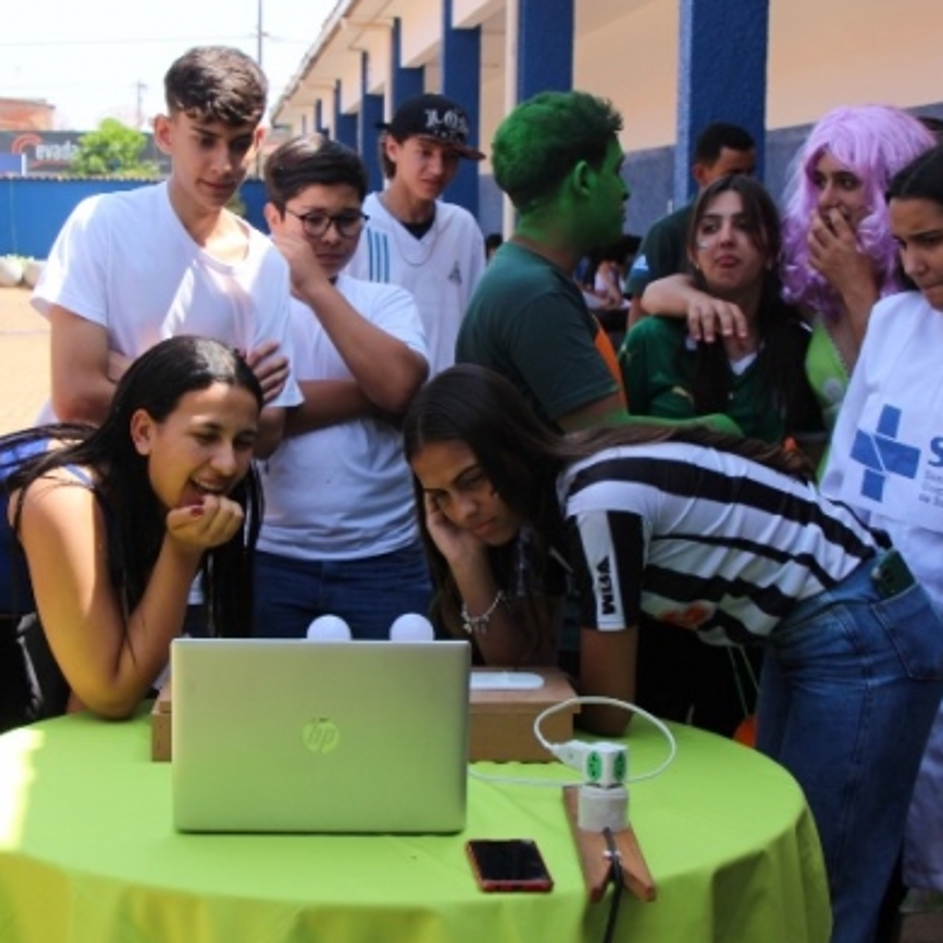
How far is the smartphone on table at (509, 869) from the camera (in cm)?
223.8
